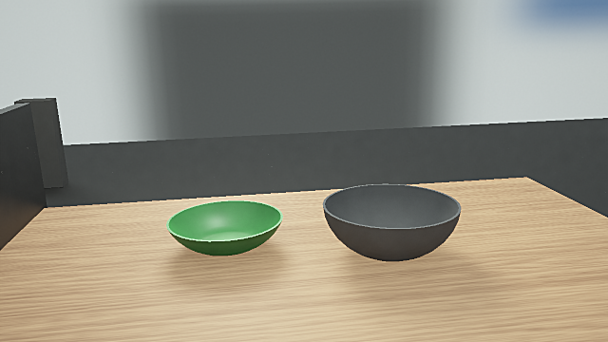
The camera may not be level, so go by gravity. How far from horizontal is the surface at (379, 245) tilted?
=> 64 degrees
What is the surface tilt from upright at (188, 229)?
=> 47 degrees
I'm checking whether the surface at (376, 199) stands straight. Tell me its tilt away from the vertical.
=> 23 degrees
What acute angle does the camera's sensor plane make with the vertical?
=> 15 degrees
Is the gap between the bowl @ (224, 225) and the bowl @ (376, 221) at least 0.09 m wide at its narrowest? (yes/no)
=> No
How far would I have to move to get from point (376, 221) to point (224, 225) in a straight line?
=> 0.21 m
